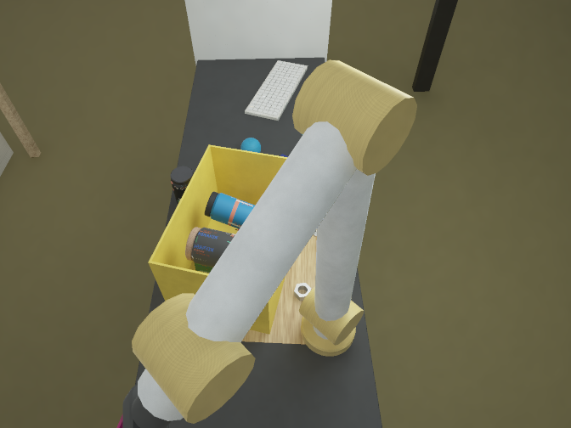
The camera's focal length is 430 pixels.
The range from the camera to the keyboard at (276,90) is 1.62 meters.
The range from the camera to the ball at (251,145) is 1.36 meters.
The range from the camera to the jar at (228,210) is 1.02 meters.
The range from the camera to the surface at (189,155) is 1.41 meters.
The range from the camera to the surface at (134,340) is 0.47 meters.
The range from the camera to the surface at (126,329) is 1.68 meters.
Comparing the surface at (254,104) and the surface at (205,199), the smaller distance from the camera belongs to the surface at (205,199).
